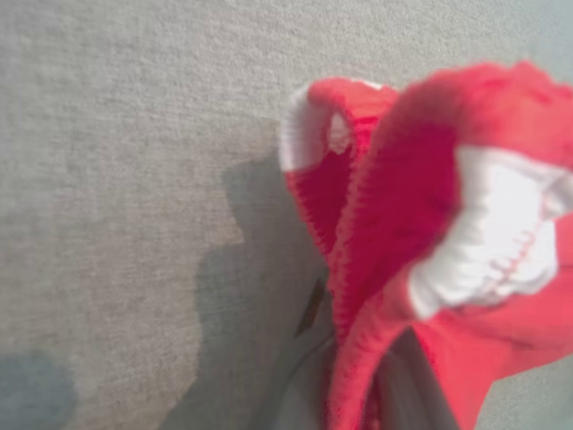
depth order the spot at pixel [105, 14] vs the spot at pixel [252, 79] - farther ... the spot at pixel [252, 79]
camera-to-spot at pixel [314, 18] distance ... 16.6 cm
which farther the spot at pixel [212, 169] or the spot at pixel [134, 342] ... the spot at pixel [212, 169]
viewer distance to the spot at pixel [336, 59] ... 16.5 cm
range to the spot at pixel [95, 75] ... 11.6 cm
